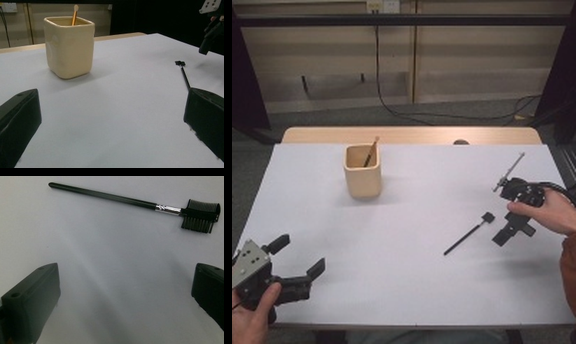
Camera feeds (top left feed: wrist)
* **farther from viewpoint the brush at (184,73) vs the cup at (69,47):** brush
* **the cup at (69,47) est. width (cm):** 9.9
